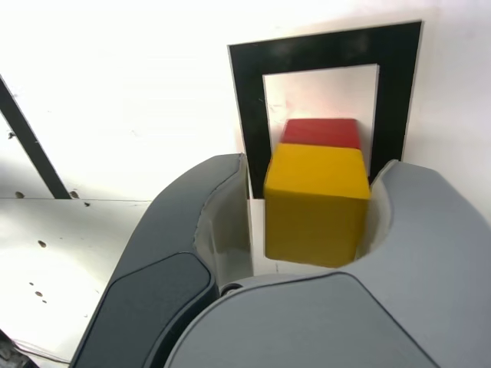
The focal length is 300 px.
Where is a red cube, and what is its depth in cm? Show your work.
Pixel: (322, 132)
Endpoints: (285, 128), (359, 134)
Apparent size = √((359 - 285)² + (134 - 128)²) = 74 px
True size ≈ 4.0 cm
Depth = focal length · true size / apparent size = 300 · 4.0 / 74 = 16.2 cm
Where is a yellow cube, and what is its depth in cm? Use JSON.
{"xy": [316, 204], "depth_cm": 11.1}
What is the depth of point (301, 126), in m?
0.169
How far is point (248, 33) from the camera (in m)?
0.162
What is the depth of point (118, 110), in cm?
20.7
